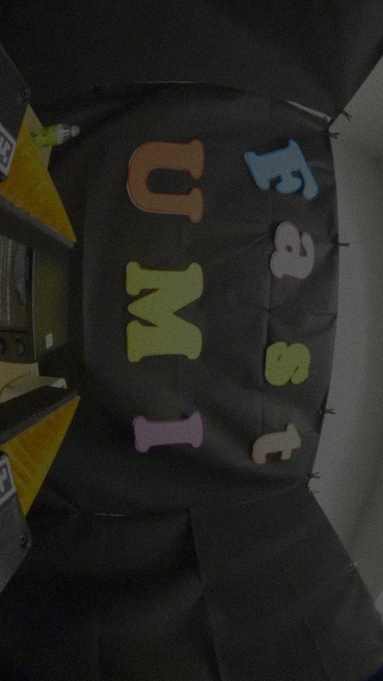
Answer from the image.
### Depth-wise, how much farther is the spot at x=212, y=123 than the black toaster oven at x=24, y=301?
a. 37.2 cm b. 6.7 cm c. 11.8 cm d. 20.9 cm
a

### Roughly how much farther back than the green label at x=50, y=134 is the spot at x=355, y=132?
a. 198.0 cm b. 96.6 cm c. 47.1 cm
c

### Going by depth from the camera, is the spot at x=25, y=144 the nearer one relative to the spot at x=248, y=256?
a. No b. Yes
b

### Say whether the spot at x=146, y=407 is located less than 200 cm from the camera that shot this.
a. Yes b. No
a

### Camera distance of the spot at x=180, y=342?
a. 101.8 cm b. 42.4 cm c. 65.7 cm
a

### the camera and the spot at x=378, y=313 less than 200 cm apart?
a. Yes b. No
a

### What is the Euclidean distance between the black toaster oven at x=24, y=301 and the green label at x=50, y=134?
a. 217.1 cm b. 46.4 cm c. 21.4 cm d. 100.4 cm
b

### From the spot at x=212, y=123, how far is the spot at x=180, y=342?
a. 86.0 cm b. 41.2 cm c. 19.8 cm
a

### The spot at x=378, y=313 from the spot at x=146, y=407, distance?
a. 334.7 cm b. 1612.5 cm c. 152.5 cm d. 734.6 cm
c

